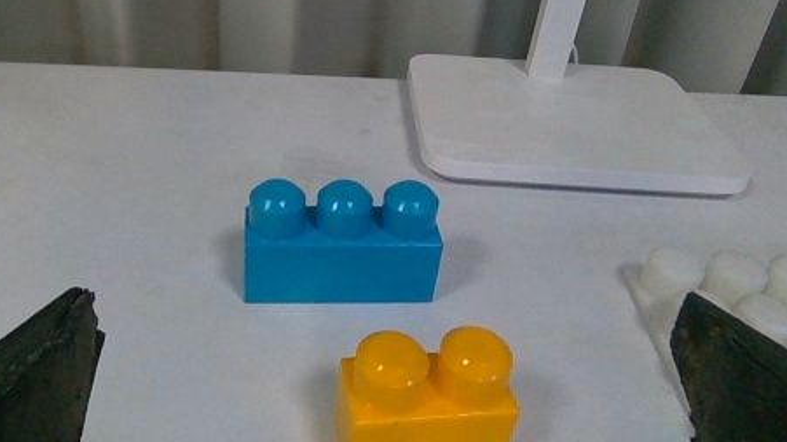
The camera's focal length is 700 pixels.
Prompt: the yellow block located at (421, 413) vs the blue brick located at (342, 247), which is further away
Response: blue brick

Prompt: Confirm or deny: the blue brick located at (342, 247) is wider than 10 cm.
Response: No.

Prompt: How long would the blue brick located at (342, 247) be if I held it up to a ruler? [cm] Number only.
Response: 9

